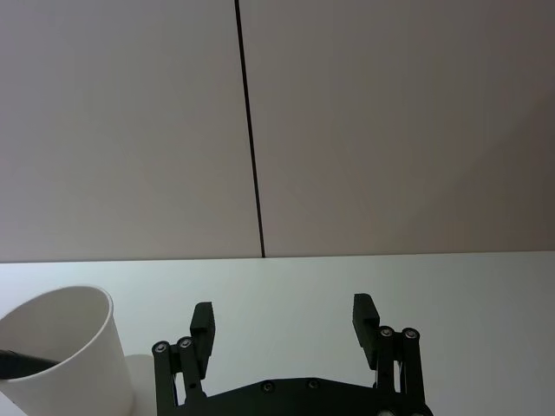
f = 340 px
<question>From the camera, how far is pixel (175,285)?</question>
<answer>456mm</answer>
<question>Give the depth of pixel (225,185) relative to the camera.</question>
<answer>436mm</answer>
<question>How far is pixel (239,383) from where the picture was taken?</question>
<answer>328mm</answer>
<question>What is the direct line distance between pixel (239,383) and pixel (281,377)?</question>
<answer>41mm</answer>
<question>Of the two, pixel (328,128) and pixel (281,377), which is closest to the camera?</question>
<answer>pixel (281,377)</answer>
